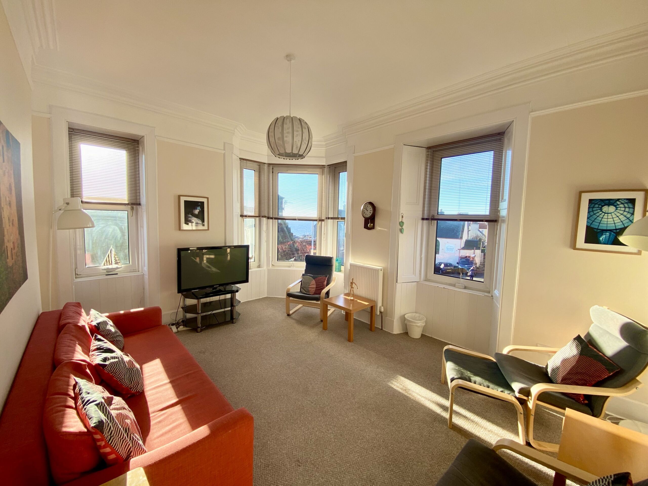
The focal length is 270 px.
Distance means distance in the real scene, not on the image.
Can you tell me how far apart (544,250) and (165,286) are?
4308mm

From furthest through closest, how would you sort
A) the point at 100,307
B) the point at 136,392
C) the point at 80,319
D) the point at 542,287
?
the point at 100,307
the point at 542,287
the point at 80,319
the point at 136,392

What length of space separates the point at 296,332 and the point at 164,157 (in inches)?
113

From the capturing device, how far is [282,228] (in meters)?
5.10

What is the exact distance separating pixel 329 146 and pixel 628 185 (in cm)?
373

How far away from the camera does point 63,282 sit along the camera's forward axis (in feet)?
9.58

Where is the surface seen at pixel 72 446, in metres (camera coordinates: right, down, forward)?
(-0.88, 0.71, 0.95)

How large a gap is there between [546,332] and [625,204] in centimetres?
118

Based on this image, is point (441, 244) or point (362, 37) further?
point (441, 244)

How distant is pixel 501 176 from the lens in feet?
9.70

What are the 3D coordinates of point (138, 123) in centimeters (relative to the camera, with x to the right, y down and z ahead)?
(-228, -147, 334)

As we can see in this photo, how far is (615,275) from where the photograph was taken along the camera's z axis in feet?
6.91

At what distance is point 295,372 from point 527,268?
7.88 ft

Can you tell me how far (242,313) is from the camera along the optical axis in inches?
166

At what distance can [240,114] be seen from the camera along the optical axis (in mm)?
3746

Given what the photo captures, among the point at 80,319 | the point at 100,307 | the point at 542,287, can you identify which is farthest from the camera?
the point at 100,307

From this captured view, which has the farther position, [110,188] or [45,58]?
[110,188]

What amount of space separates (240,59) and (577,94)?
2.87 m

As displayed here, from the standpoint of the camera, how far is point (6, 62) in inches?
58.3

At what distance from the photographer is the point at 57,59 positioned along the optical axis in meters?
2.53

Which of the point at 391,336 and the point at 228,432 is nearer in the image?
the point at 228,432

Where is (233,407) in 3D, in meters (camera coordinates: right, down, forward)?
(-0.71, 1.29, 2.12)

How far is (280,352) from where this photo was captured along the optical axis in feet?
9.97
